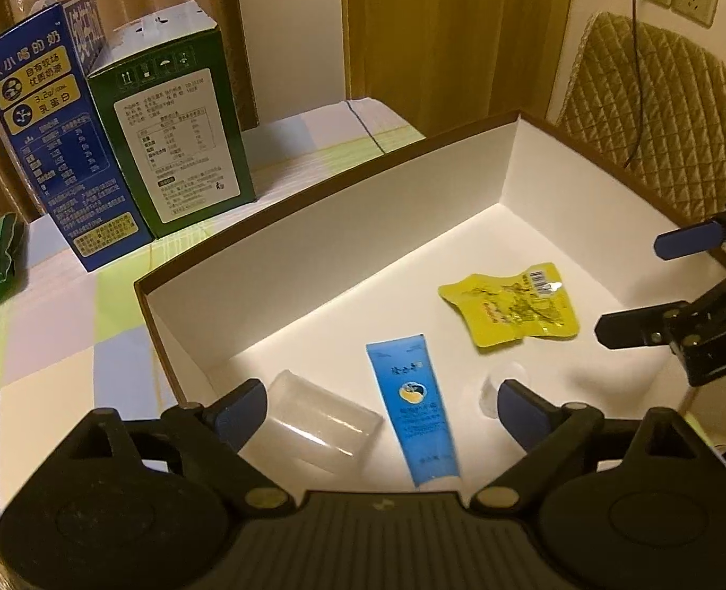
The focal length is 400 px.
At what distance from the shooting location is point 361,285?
334mm

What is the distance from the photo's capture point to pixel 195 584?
0.04 metres

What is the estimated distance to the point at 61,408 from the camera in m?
0.27

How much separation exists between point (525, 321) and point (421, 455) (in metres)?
0.14

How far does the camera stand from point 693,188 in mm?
461

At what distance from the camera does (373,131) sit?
0.50 metres

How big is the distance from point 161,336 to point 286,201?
10.9cm

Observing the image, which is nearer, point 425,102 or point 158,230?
point 158,230

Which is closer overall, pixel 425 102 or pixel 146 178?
pixel 146 178

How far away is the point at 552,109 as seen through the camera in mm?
748

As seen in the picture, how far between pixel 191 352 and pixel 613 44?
76.9cm

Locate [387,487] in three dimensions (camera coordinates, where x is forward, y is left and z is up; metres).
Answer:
(0.237, -0.015, -0.126)

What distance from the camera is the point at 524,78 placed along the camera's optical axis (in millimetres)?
669

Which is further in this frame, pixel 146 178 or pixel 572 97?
pixel 572 97

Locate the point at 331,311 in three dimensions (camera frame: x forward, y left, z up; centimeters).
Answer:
(32.0, 2.5, -1.3)

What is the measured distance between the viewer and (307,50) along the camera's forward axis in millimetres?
626

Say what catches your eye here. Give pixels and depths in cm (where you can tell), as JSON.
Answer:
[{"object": "quilted chair", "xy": [667, 120], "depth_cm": 46.3}, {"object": "yellow snack packet", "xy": [513, 305], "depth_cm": 29.5}, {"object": "blue tube", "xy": [415, 406], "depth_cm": 25.7}, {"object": "green carton", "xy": [174, 125], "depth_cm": 30.6}, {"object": "small white bottle", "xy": [492, 396]}, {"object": "blue milk carton", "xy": [52, 125]}]

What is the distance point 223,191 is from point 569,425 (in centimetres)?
38.7
